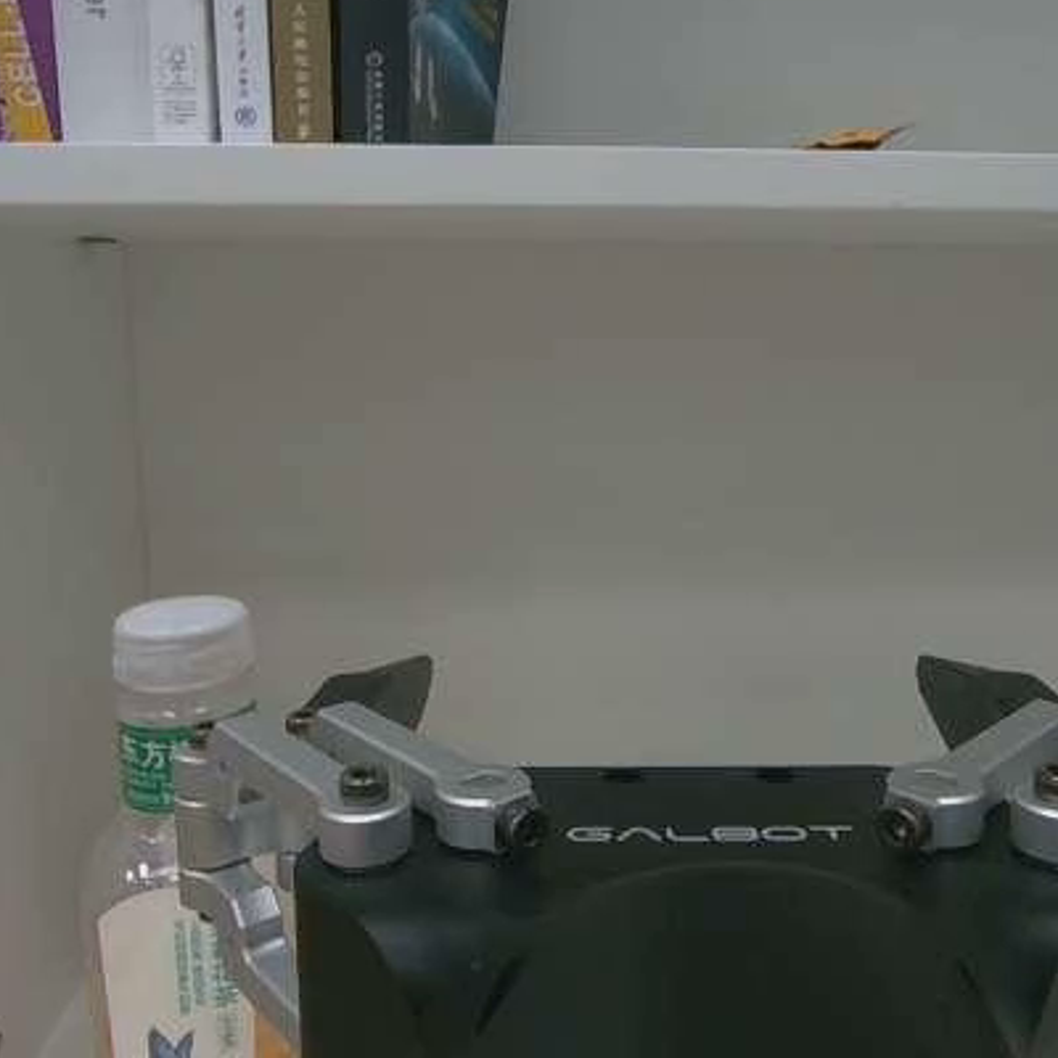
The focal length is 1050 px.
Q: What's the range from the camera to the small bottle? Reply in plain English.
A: It's 304 millimeters away.
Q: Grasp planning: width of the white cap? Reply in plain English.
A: roughly 39 millimeters
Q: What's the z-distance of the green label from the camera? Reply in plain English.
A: Close to 306 millimeters.
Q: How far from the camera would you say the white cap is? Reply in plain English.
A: 308 millimeters from the camera.
